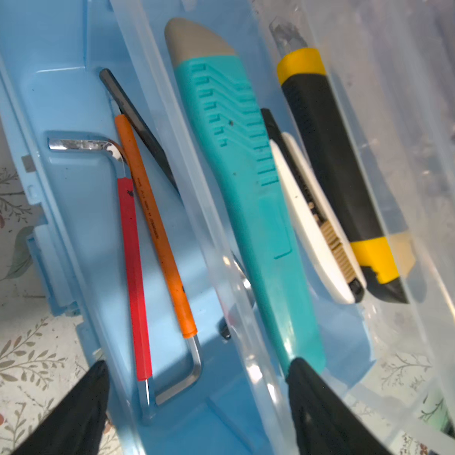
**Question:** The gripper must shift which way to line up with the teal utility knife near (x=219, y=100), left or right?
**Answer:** right

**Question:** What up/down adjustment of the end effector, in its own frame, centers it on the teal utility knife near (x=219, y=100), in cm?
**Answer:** up: 8 cm

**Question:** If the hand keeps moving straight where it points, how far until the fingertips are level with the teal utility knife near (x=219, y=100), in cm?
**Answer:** 6 cm

